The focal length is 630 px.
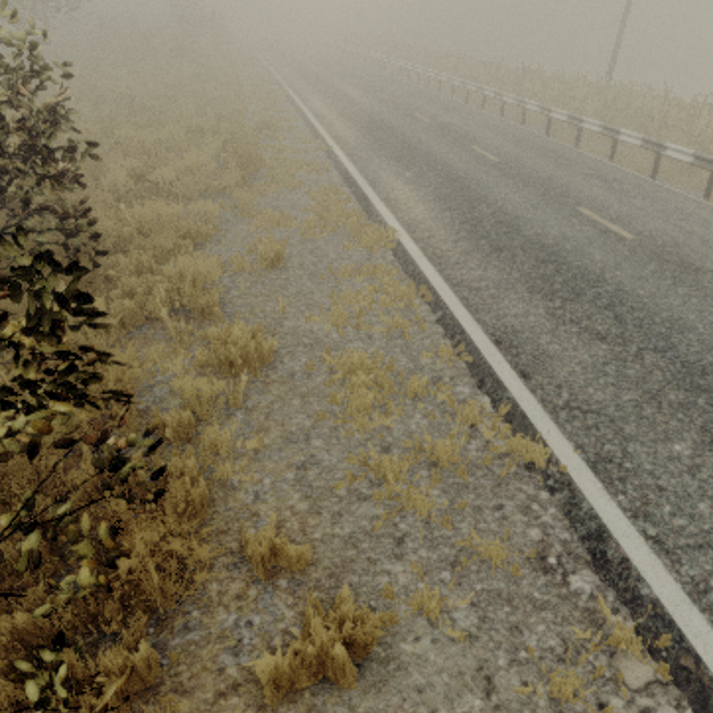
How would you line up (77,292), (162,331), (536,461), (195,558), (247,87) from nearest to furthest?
(77,292), (195,558), (536,461), (162,331), (247,87)

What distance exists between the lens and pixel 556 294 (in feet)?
24.6

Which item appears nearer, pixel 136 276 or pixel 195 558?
pixel 195 558

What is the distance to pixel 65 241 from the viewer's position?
7.15m

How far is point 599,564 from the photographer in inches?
156

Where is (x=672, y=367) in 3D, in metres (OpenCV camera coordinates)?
(3.12, 0.10, 5.92)

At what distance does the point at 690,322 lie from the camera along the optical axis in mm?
6824

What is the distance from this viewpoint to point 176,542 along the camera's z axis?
3550 millimetres

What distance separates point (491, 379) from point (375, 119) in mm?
15649

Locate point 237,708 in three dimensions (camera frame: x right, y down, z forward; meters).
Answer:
(-0.56, 1.72, 3.22)

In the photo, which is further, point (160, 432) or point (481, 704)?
point (160, 432)

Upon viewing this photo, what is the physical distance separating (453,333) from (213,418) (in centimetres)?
273

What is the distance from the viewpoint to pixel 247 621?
3.66 meters

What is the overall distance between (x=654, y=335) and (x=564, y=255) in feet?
8.39

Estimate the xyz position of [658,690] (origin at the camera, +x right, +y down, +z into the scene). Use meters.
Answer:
(1.60, 1.76, 3.23)

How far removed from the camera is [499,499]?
180 inches

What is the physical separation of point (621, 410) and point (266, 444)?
301 cm

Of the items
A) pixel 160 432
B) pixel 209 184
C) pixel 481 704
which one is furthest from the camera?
pixel 209 184

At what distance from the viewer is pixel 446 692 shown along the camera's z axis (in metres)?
3.27

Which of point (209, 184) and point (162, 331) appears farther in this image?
point (209, 184)

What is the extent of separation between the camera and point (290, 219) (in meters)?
10.3

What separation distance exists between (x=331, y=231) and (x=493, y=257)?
2.73 meters
